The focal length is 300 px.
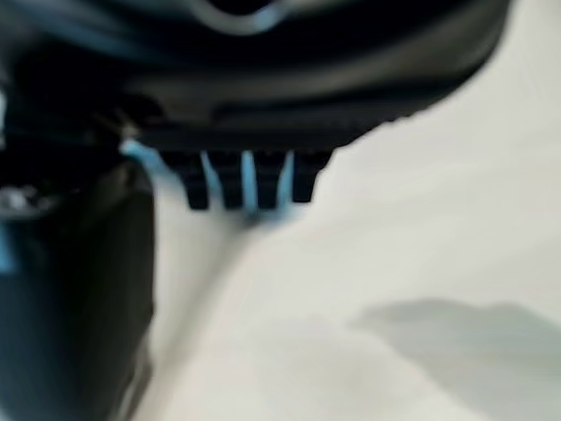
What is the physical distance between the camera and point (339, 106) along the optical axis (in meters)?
0.06

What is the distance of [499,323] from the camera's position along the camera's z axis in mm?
206

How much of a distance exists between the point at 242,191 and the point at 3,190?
0.07 metres

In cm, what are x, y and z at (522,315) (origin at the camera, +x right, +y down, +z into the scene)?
(15.8, 6.9, 20.0)

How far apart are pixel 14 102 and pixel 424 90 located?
0.275 feet

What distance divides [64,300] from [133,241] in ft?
0.08

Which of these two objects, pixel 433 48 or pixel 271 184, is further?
pixel 271 184

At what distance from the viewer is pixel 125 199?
71 mm

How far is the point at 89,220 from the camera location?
0.199 feet

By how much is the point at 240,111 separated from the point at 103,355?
0.188 feet

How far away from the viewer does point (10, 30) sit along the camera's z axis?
0.04 meters

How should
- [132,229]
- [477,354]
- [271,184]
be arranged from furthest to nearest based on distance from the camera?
[477,354] > [271,184] > [132,229]

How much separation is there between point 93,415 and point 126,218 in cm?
4.8

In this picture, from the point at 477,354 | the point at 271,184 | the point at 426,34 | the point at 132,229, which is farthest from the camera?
the point at 477,354

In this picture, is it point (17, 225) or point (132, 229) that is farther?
point (132, 229)

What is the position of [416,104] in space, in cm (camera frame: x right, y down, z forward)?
(2.8, -2.2, 6.3)

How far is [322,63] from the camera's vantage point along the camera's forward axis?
5.1 cm

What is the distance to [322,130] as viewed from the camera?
7.1 centimetres

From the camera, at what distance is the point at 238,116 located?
0.205 ft

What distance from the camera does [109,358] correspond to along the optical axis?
60mm

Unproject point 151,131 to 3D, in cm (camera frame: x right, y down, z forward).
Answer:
(-3.0, -1.8, 6.7)

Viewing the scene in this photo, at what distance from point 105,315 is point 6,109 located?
0.05 m

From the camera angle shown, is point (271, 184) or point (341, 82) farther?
point (271, 184)
